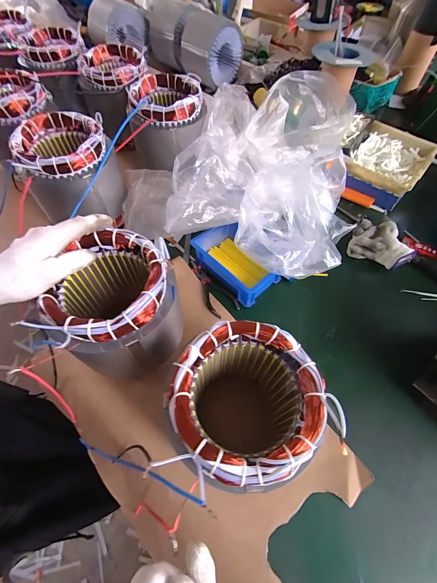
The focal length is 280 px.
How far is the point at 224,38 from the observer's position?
0.828 meters

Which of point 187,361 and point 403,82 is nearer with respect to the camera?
point 187,361

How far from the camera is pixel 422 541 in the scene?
31.1cm

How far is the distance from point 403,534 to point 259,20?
5.058 feet

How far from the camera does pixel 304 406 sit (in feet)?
0.847

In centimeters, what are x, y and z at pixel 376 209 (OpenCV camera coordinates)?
(34.8, -18.0, 60.9)

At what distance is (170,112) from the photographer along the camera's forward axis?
1.694 ft

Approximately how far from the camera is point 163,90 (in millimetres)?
602

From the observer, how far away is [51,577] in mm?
868

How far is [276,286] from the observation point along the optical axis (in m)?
0.493

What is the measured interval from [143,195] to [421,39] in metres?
0.922

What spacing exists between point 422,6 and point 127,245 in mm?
1131

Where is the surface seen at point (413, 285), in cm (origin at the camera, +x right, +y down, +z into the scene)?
(35.5, -1.0, 49.6)

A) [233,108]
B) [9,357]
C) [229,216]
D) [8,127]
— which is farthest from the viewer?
[9,357]

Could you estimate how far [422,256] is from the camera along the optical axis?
52.7cm

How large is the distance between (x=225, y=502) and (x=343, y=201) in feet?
2.005

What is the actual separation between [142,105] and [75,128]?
4.97 inches

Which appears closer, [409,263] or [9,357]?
[409,263]

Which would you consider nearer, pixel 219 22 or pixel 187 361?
pixel 187 361

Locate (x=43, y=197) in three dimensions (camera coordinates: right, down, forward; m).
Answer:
(-0.282, -0.151, 0.459)

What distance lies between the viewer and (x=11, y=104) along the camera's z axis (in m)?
0.516

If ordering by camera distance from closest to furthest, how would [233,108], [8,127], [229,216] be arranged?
[229,216], [8,127], [233,108]

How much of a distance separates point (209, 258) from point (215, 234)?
0.073 metres
